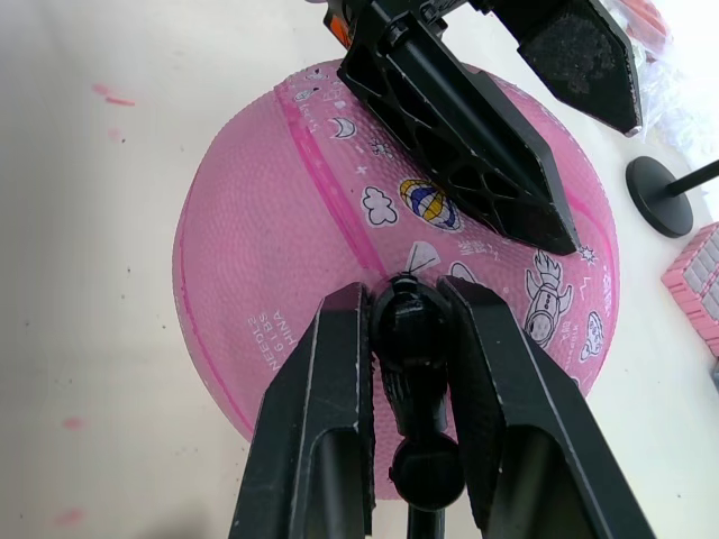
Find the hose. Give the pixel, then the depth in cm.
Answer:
(415, 338), 8.6 cm

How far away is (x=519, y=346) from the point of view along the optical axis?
7.1 centimetres

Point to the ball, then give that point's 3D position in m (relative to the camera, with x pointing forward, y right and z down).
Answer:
(371,258), at (0.106, 0.003, -0.001)

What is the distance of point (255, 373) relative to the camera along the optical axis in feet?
0.388

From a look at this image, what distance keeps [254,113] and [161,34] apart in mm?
216

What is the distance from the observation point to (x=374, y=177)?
0.112m

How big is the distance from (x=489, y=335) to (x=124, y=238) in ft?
0.707

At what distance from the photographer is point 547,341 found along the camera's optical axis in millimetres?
117

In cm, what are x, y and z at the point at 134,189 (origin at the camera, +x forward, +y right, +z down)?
(24.3, -12.6, -4.2)

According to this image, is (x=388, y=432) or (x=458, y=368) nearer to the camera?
(x=458, y=368)

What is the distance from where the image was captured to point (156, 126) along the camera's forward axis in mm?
264

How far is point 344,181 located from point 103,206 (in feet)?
0.589

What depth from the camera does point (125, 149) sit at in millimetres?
249

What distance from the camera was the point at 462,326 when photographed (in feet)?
0.274

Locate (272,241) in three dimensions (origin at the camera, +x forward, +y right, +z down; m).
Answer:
(0.114, -0.023, -0.006)

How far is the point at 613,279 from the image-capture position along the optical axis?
135 mm

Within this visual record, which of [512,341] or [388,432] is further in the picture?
[388,432]

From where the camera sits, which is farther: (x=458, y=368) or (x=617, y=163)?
(x=617, y=163)

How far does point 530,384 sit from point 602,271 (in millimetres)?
81
